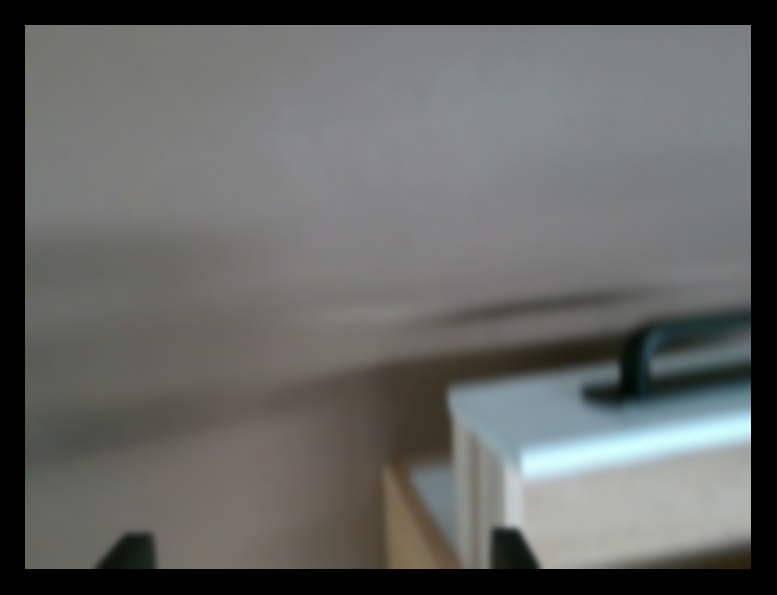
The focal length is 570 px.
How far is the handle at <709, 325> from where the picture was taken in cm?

About 28.6 cm.

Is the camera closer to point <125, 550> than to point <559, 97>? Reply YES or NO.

YES

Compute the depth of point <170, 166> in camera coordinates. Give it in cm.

34.2 cm or so.

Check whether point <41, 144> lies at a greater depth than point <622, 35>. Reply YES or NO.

NO

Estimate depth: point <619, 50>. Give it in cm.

The depth is 40.7 cm.

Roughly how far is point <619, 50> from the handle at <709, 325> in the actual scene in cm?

roughly 22.0 cm

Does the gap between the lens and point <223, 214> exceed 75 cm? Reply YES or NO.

NO

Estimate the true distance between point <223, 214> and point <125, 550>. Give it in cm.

It's about 25.3 cm.

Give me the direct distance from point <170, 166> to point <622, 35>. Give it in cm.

I get 31.6 cm.

